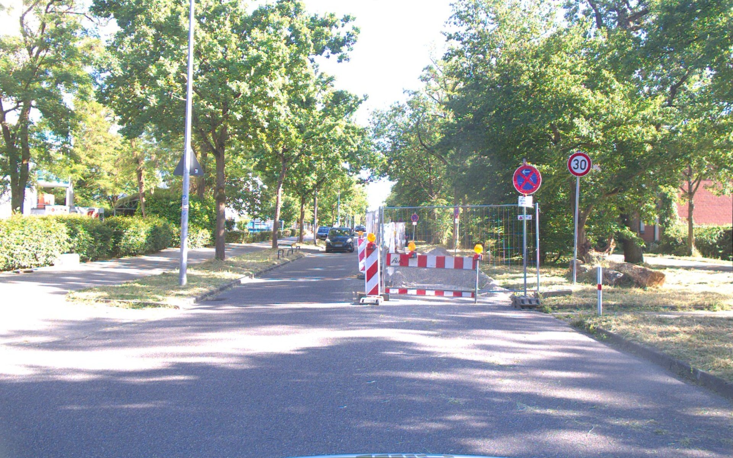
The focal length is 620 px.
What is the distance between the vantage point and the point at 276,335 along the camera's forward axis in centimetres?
909

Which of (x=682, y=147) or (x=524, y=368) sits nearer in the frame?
(x=524, y=368)

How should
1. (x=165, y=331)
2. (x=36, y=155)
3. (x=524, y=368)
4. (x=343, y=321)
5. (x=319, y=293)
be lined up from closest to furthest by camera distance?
(x=524, y=368) → (x=165, y=331) → (x=343, y=321) → (x=319, y=293) → (x=36, y=155)

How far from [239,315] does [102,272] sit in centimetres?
918

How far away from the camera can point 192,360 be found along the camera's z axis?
7.40 metres

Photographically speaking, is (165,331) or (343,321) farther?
(343,321)

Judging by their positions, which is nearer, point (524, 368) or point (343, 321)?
point (524, 368)

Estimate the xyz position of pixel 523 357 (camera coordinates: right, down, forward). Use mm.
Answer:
(1886, 1570, 7674)

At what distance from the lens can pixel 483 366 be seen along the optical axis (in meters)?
7.09

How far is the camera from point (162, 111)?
68.4 ft

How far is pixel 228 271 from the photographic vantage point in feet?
66.7

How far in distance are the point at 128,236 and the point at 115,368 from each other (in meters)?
19.8

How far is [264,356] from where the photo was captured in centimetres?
761

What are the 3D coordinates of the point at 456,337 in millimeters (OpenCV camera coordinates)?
(1213, 1555, 8926)

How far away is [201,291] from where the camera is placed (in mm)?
14782

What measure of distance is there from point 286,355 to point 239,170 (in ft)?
113

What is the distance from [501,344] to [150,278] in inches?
472

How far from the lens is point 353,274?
70.5 ft

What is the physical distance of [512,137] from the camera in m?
21.5

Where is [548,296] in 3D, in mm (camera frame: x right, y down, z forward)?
(3807, 1459, 13297)

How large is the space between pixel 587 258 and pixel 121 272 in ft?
48.2

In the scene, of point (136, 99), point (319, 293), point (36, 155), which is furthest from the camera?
point (36, 155)

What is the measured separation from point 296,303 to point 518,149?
14449mm
